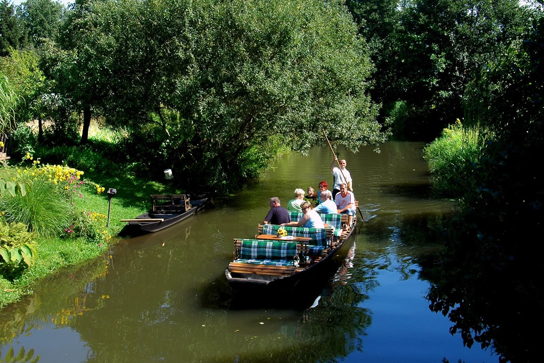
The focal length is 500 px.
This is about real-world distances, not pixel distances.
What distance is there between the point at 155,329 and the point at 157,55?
10846mm

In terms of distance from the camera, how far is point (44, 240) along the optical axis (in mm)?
11520

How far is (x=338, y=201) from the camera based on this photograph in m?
14.0

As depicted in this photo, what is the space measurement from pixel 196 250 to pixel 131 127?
8178mm

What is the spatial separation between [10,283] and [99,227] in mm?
3268

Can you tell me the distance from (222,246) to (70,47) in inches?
553

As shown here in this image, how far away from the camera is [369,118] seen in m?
21.5

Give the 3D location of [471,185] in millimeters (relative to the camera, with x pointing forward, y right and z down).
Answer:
(5790, 2311, 47)

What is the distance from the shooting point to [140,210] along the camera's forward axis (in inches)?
629

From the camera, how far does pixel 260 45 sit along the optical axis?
15624 mm

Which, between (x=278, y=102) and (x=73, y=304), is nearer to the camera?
(x=73, y=304)

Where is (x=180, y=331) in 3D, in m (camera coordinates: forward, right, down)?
(8.39, -1.55, 2.53)

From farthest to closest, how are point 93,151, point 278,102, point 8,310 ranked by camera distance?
point 93,151 > point 278,102 > point 8,310

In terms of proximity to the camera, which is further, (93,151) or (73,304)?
(93,151)

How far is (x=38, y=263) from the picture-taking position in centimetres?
1049

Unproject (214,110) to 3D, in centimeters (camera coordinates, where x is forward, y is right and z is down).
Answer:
(1519, -175, -218)

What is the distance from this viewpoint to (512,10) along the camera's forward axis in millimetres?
33151

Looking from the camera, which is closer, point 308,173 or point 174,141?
point 174,141

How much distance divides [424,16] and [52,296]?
107 feet

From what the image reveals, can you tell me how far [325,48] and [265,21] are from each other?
9.24 ft

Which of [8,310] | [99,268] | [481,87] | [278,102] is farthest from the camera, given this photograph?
[278,102]

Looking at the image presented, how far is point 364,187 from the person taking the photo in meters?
21.6

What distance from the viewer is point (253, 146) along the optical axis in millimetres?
21369
